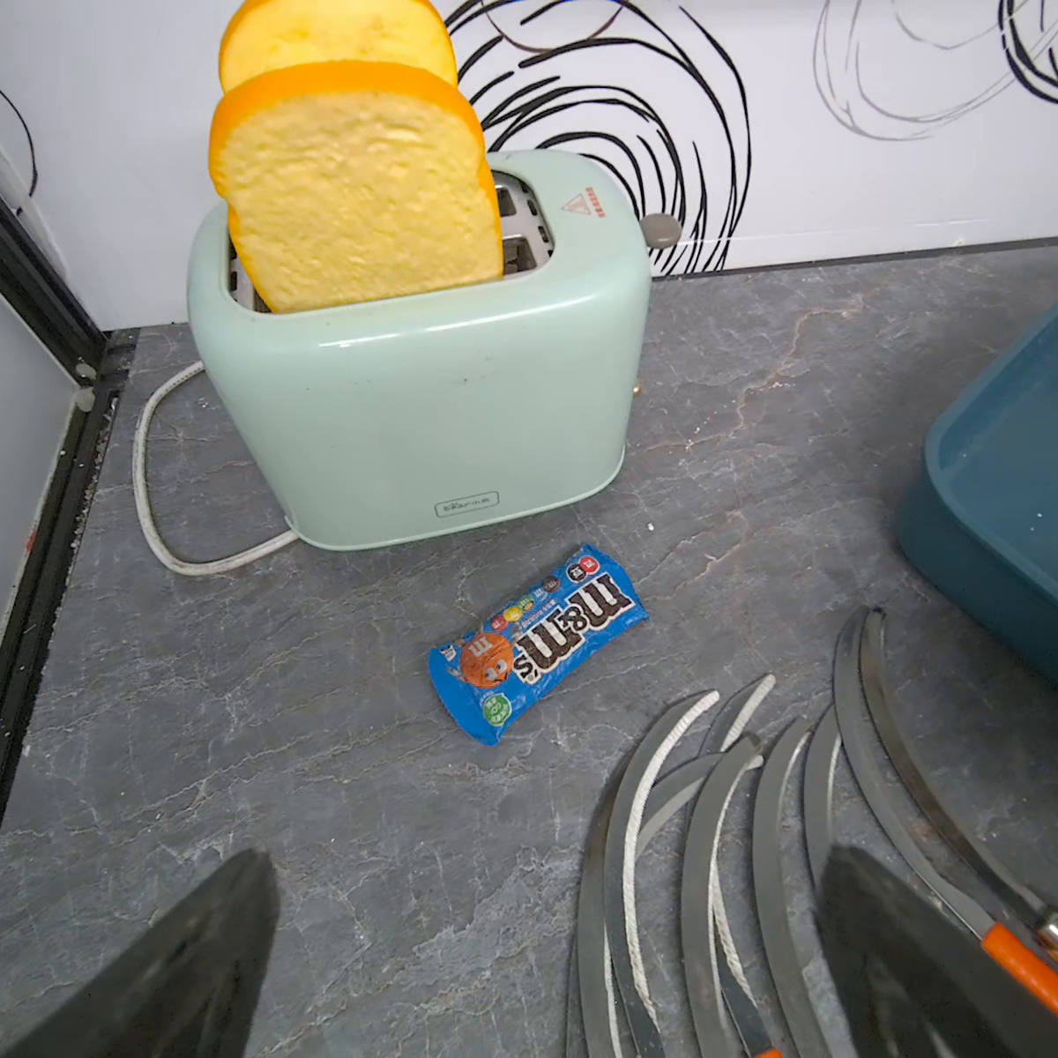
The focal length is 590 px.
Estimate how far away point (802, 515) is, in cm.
40.4
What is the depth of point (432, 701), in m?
0.338
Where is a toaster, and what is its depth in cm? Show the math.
Pixel: (435, 413)
Opposite edges: (217, 391), (646, 311)
Apparent span = √((646 - 217)² + (391 - 311)²) = 436 px
Actual span ≈ 20.4 cm
Depth = focal length × actual span / apparent span = 590 × 20.4 / 436 = 27.6 cm
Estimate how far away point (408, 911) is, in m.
0.288
